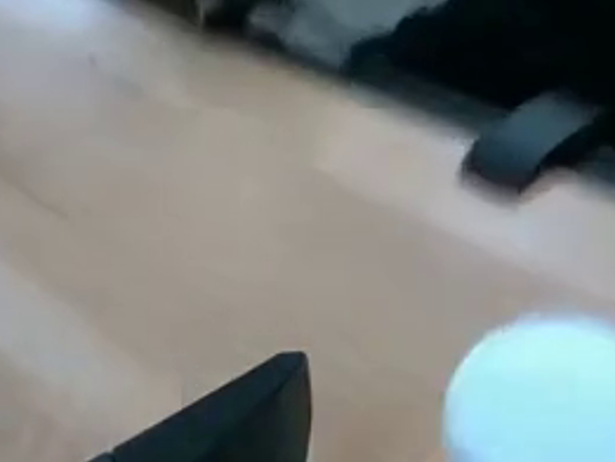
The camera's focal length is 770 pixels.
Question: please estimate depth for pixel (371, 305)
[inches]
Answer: about 9.8in

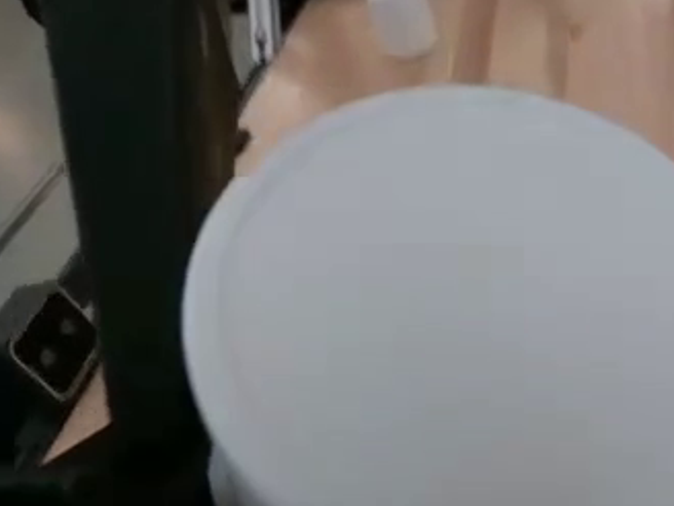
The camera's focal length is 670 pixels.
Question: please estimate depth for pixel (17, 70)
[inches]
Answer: about 130.5in

